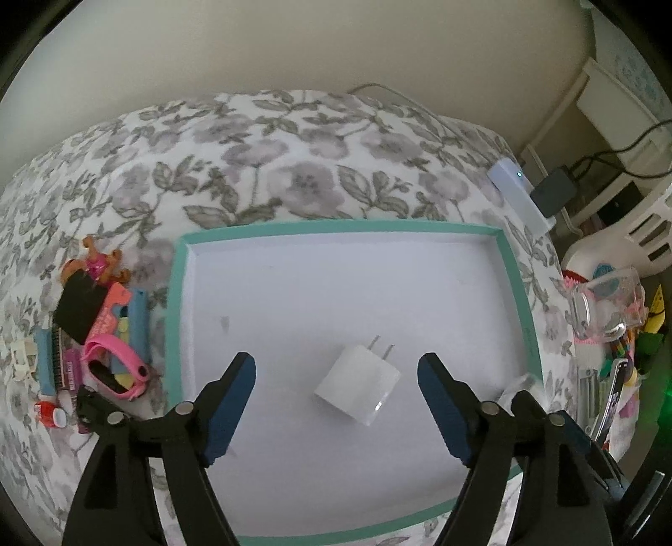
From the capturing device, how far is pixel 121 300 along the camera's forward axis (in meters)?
0.154

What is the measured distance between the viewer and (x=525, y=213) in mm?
258

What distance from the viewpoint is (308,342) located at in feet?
0.593

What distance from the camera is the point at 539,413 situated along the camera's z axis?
0.371 ft

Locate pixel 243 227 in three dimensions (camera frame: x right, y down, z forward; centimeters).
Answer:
(-6.5, -4.4, 17.4)

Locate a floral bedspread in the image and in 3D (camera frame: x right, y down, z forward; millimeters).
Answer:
(294,168), at (-40, -119, 236)

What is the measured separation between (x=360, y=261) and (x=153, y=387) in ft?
0.643

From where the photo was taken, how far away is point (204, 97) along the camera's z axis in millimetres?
276

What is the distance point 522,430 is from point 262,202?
9.40 inches

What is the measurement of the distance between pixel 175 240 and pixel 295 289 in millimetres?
120

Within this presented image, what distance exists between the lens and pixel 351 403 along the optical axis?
0.475 feet

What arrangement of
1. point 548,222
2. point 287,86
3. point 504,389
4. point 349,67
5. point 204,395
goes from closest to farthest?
point 204,395
point 504,389
point 548,222
point 349,67
point 287,86

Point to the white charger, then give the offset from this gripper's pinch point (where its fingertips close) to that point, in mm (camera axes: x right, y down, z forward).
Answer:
[358, 389], offset (14, 26, 18)

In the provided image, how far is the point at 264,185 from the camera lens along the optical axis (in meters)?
0.225

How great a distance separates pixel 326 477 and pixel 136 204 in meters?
0.306

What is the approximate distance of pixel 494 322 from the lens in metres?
0.207

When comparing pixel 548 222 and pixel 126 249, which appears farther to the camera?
pixel 548 222

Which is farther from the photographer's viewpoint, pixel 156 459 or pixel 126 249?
pixel 126 249

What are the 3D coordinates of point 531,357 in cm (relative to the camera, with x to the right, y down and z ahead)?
(18.0, 6.3, 18.0)
